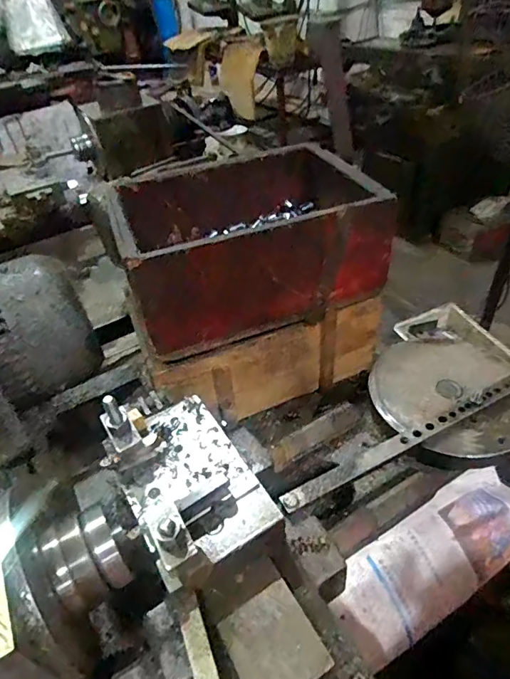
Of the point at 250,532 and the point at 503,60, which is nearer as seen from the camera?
the point at 250,532

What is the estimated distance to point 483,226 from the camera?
7.899ft

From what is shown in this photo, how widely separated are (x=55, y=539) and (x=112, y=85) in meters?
1.082

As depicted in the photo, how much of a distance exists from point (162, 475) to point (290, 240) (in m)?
0.308

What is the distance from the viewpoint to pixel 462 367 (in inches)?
23.45

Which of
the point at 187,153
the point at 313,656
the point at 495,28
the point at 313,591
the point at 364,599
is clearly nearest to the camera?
the point at 313,656

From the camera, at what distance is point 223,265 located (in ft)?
1.846

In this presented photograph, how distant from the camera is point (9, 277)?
0.582 meters

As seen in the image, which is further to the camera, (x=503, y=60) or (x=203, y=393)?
(x=503, y=60)

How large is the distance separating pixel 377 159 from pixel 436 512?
2.246 meters

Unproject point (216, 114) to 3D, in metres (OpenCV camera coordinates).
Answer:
(-0.117, -0.687, 1.408)

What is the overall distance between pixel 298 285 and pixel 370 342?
7.91 inches

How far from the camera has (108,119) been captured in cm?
116.2

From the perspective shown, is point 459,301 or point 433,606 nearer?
point 433,606

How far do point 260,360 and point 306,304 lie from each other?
0.109m

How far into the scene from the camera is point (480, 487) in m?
0.600

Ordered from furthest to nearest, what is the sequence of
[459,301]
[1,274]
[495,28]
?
[459,301]
[495,28]
[1,274]

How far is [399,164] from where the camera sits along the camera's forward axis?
2479mm

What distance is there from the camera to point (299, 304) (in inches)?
25.12

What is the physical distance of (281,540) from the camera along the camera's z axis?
0.443 meters

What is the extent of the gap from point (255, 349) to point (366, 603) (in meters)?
0.337

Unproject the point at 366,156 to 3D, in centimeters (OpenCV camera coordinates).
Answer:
(58.6, -96.4, 242.1)

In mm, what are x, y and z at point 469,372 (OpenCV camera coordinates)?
(274, 42, 589)
